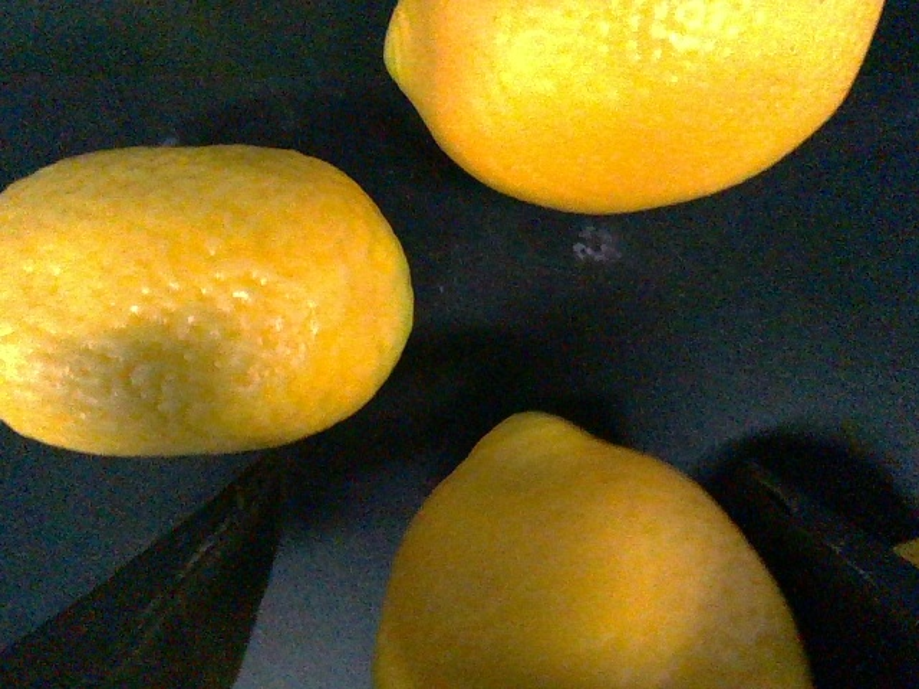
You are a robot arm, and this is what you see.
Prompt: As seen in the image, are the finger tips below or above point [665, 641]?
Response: above

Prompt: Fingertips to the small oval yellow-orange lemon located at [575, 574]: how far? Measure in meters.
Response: 0.034 metres

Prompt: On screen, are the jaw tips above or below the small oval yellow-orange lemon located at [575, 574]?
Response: above

